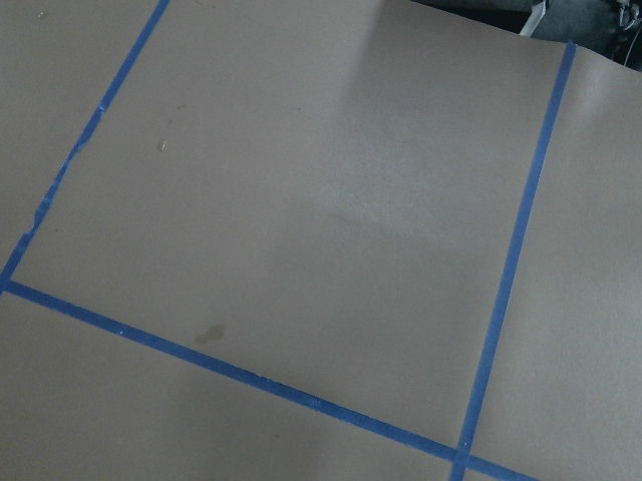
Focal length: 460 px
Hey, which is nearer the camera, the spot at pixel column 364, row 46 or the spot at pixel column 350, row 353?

spot at pixel column 350, row 353

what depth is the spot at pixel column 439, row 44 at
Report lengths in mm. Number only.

464

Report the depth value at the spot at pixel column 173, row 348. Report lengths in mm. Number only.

378

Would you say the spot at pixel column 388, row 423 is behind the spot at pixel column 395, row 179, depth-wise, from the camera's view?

No.

